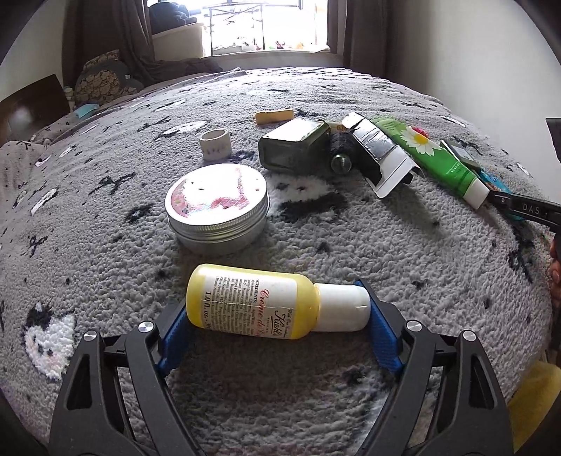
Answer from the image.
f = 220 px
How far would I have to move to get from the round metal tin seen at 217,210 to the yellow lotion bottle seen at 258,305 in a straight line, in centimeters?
6.0
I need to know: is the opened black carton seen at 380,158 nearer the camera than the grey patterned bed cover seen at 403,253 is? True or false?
False.
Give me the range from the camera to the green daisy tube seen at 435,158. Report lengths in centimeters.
18.1
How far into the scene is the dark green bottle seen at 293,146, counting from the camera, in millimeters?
171
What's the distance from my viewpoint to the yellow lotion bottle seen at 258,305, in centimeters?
8.1
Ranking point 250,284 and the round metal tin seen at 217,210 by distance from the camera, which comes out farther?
round metal tin seen at 217,210
